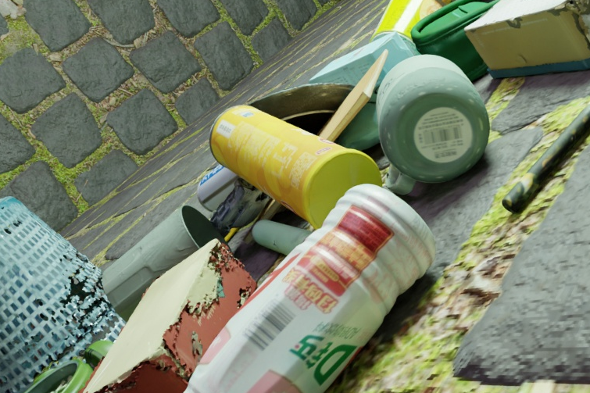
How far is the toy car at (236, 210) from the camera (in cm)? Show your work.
Edges: (254, 186), (221, 235)
Physical span parallel to the image plane: about 6.2 cm
Apparent span = sqrt((254 - 221)^2 + (235 - 186)^2) = 59 px
Focal length: about 720 px
Distance from the camera = focal length * physical span / apparent span = 720 * 6.2 / 59 = 75.7 cm
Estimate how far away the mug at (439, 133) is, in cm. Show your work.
Edges: (432, 54), (432, 183)
Physical span parallel to the image plane: about 10.2 cm
Apparent span = 183 - 54 = 129 px
Distance from the camera = focal length * physical span / apparent span = 720 * 10.2 / 129 = 56.9 cm
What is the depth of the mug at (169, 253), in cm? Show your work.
Edges: (109, 299), (208, 218)
Physical span parallel to the image plane: about 12.8 cm
Apparent span = sqrt((208 - 109)^2 + (299 - 218)^2) = 128 px
Distance from the camera = focal length * physical span / apparent span = 720 * 12.8 / 128 = 72.0 cm
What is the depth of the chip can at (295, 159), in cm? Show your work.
Edges: (212, 127), (381, 184)
Physical span parallel to the image plane: about 16.1 cm
Apparent span = sqrt((381 - 212)^2 + (184 - 127)^2) = 178 px
Distance from the camera = focal length * physical span / apparent span = 720 * 16.1 / 178 = 65.1 cm
